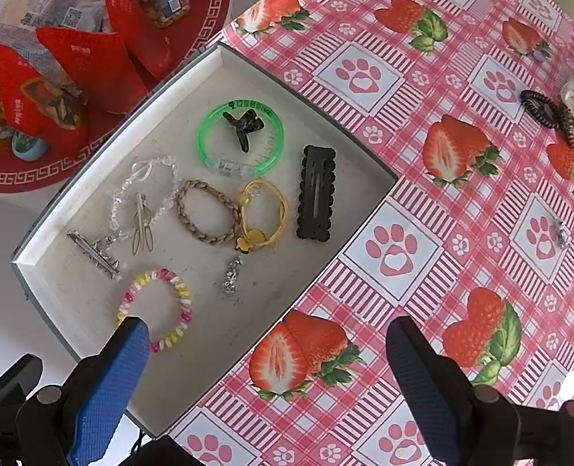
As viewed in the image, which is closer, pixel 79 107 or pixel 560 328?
pixel 560 328

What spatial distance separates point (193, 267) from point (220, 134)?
120 mm

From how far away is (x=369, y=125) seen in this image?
321 millimetres

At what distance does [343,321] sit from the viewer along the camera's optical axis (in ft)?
0.94

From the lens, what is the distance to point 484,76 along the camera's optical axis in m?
0.34

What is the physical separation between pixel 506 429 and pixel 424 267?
24.5cm

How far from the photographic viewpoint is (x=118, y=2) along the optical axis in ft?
1.31

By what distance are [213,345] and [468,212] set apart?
0.26 metres

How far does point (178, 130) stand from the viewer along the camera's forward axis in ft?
1.02

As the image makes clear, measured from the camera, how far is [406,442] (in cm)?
26.7

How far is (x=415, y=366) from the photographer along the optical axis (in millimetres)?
93

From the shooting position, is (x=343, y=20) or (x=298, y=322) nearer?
(x=298, y=322)

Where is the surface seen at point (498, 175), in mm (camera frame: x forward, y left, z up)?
(312, -217, 57)

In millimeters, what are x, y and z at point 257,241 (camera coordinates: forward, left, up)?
(288, 24, -7)

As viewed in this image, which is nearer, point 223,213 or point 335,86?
point 223,213

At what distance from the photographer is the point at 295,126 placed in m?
0.31

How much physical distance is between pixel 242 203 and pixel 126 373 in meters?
0.21

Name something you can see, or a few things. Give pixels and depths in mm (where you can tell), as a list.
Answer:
- shallow white tray (57, 279): 286 mm
- pink strawberry tablecloth (448, 239): 300 mm
- green bangle (203, 144)
- pink-yellow bead bracelet (155, 308)
- black hair clip (316, 194): 296 mm
